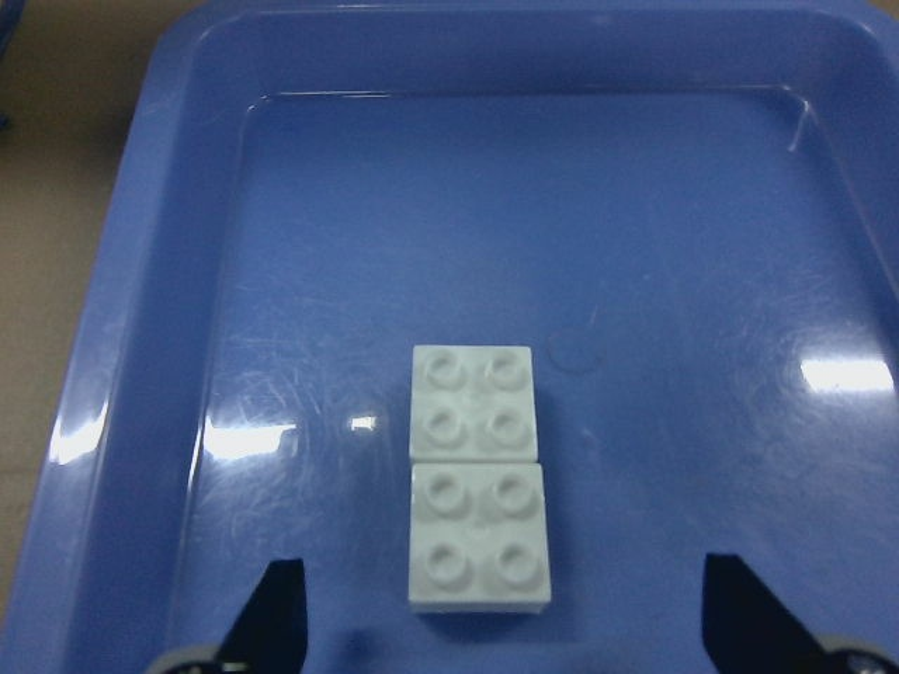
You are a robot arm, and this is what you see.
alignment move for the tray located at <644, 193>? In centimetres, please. right by 5.5 centimetres, up by 10.3 centimetres
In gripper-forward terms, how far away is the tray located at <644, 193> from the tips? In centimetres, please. around 7.9 centimetres
